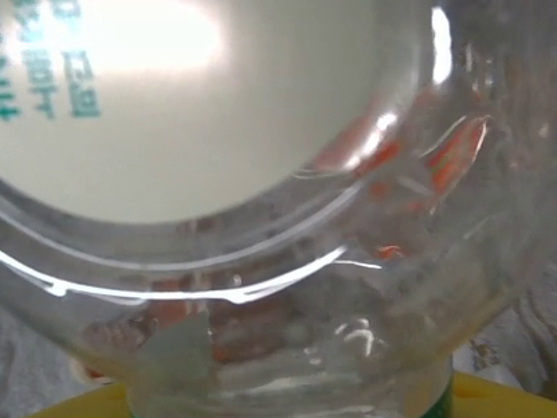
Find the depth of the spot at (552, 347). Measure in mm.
Depth: 212 millimetres.
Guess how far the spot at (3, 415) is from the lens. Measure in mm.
Close to 433 millimetres.
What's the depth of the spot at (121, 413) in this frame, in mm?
Roughly 76 millimetres from the viewpoint.
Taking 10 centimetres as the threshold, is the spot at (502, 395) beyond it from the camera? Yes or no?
no
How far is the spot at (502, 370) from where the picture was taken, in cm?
The spot at (502, 370) sits about 22 centimetres away.
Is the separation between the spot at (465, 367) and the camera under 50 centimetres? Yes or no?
yes
